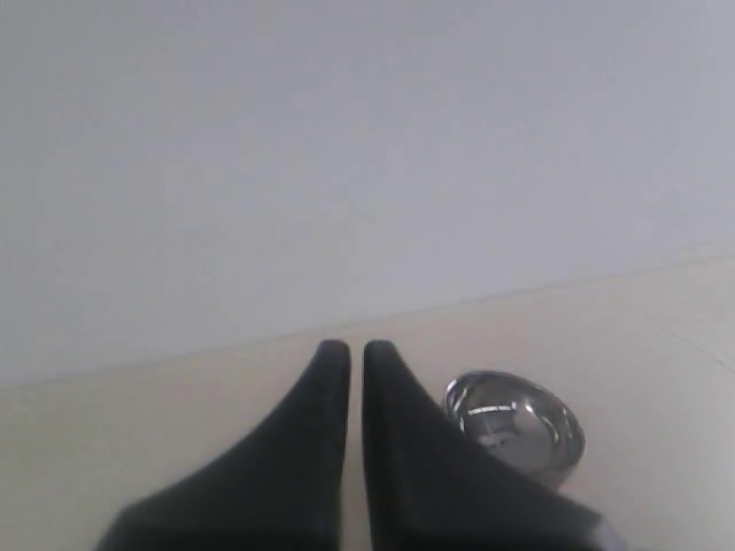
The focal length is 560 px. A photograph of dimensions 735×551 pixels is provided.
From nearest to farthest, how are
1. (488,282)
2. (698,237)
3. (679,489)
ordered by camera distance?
1. (679,489)
2. (488,282)
3. (698,237)

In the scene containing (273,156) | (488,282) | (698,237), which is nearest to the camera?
(273,156)

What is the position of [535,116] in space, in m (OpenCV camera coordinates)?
(0.206, -0.162, 0.688)

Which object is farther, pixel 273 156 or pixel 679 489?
pixel 273 156

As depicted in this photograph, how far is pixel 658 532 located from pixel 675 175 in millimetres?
532

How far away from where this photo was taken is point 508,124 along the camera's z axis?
0.68 m

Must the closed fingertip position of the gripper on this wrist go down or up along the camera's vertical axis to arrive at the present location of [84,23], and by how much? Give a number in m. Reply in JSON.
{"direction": "up", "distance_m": 0.224}

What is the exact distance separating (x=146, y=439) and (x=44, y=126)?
0.31 metres

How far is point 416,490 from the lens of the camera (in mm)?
62

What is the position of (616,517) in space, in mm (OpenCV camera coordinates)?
(204, 217, 464)

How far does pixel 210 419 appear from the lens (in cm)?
59.9

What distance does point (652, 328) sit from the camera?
737 millimetres

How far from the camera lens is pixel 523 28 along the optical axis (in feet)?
2.07

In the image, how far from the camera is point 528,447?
1.722 feet

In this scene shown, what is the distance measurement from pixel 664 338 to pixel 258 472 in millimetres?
765

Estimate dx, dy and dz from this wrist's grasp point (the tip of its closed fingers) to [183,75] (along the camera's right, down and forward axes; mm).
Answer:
(-171, -194, 408)

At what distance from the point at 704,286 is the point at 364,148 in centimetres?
58.8

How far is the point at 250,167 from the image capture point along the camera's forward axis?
58.8 cm

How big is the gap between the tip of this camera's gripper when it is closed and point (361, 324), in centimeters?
60.1

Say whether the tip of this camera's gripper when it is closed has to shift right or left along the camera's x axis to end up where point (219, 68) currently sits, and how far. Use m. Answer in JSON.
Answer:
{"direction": "left", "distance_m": 0.139}

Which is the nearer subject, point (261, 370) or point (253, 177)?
point (253, 177)

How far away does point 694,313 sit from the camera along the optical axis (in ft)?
2.56

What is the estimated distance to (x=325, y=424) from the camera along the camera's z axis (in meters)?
0.08

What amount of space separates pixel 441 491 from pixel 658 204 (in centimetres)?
87.6

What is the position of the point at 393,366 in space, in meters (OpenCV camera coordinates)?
(0.005, 0.021, 0.104)

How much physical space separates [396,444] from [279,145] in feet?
1.77
